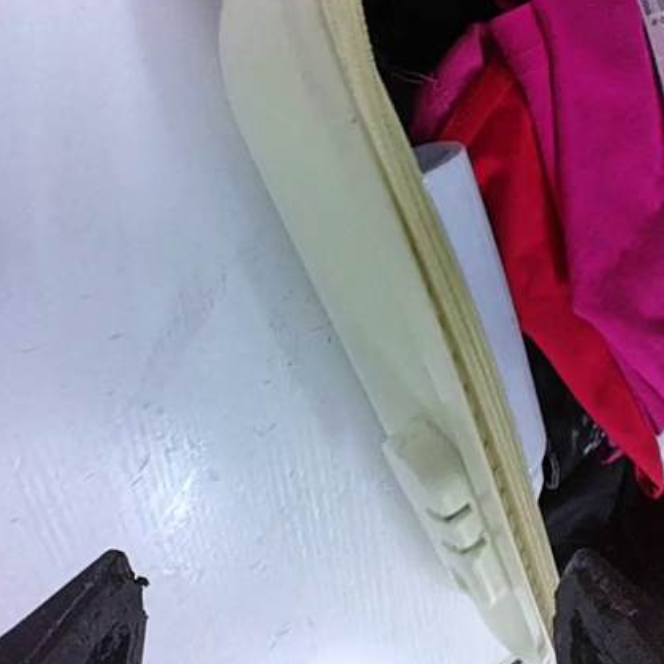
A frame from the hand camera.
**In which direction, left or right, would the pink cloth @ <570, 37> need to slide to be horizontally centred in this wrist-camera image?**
Left.

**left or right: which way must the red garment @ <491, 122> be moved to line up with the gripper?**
Left.

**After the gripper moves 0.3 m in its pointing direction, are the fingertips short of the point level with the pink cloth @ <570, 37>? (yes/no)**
No.

